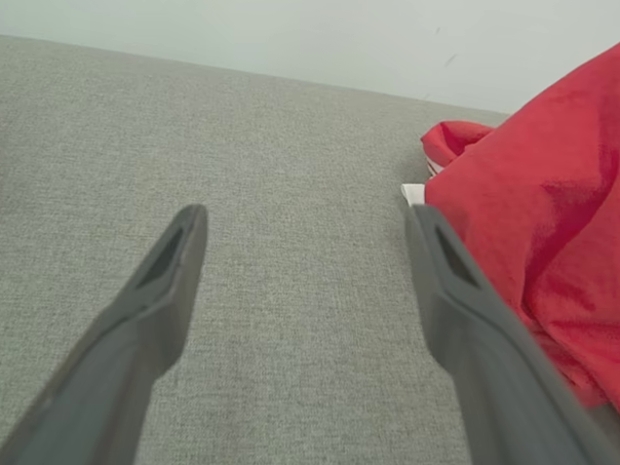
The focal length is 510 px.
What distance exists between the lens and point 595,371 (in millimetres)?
226

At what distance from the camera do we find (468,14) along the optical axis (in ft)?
2.014

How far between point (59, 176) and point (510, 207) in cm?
23.7

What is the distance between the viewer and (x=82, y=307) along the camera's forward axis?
0.733 feet

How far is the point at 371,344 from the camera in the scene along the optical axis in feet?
0.807

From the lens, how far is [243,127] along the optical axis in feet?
1.162

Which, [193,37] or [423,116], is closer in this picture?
[423,116]

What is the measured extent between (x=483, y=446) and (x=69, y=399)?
55 mm

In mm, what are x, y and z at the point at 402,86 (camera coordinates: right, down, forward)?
(127, -200, 672)

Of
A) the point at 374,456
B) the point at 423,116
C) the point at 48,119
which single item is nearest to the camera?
the point at 374,456

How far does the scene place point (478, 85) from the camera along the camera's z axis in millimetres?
686

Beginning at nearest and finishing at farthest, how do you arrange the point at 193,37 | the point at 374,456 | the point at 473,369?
the point at 473,369, the point at 374,456, the point at 193,37

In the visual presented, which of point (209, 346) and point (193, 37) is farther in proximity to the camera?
point (193, 37)

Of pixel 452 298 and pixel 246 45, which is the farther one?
pixel 246 45

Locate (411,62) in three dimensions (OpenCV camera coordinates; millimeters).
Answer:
(135, -227, 648)

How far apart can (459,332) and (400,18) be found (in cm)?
60.4

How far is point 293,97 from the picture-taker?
0.411m

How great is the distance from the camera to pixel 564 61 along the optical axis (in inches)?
26.51

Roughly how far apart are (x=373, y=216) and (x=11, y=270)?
7.65 inches

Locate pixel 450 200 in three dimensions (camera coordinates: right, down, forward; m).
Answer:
(0.068, -0.016, 0.246)

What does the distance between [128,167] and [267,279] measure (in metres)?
0.112

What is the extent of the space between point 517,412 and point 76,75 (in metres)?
0.399

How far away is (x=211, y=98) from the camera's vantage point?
15.03 inches
